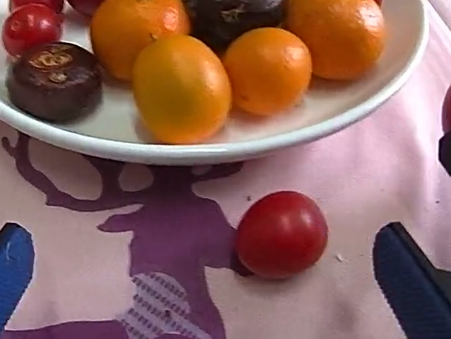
### The small red tomato at [281, 235] stays put while the plate at [411, 26] is moved to it. Is that move closer to the camera or farther from the camera?
Closer

### The plate at [411, 26] is fixed in place; which horizontal direction should the small red tomato at [281, 235] be shifted to reach it?
Right

### In the image, to move the plate at [411, 26] to the small red tomato at [281, 235], is the direction down or up?
Down

### Does the small red tomato at [281, 235] measure under 0.7 inches across? (Y/N)
N

